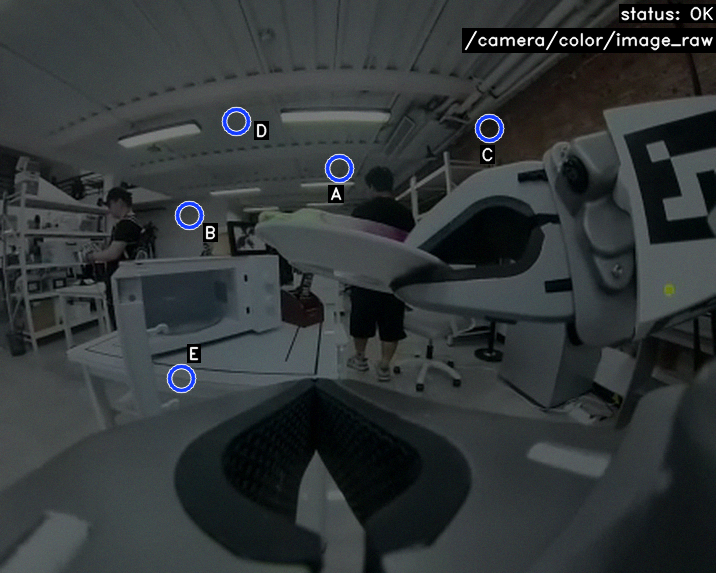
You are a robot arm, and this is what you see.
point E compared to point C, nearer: Point E.
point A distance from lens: 4.20 m.
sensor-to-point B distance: 3.83 m.
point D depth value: 2.42 m.
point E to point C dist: 3.35 m.
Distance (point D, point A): 2.14 m.
